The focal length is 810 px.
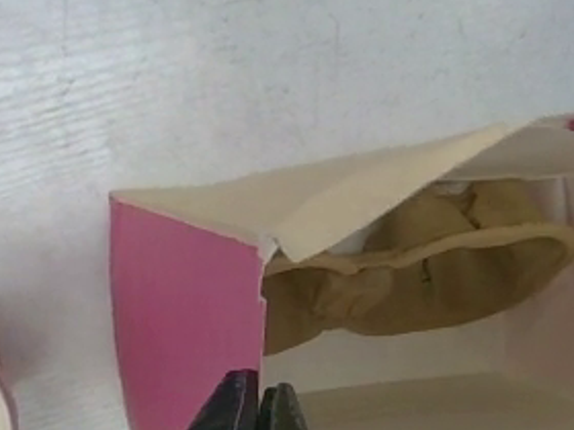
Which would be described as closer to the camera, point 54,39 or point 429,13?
point 54,39

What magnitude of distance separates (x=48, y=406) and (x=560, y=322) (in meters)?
0.253

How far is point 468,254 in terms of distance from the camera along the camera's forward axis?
1.274 feet

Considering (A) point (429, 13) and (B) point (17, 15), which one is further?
(A) point (429, 13)

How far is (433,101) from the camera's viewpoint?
42.7 cm

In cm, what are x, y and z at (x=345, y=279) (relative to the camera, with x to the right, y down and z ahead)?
(2.5, 2.8, 34.6)

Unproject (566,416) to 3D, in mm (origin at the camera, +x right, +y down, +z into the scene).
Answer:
(126, 91, 354)

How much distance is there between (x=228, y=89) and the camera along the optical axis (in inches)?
15.75

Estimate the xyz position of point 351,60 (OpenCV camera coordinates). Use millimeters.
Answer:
(32, -77, 415)

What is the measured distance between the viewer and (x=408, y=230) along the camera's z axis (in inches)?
14.30

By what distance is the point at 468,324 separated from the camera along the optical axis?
0.430 meters

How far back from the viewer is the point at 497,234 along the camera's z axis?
1.167 ft

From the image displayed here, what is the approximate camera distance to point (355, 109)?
1.367 feet

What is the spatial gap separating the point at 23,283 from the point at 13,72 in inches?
3.81

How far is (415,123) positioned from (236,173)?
97mm

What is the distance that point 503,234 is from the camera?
14.02 inches

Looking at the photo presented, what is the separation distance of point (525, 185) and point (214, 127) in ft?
0.498

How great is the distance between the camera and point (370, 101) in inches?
16.47

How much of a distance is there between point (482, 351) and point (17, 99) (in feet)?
0.881
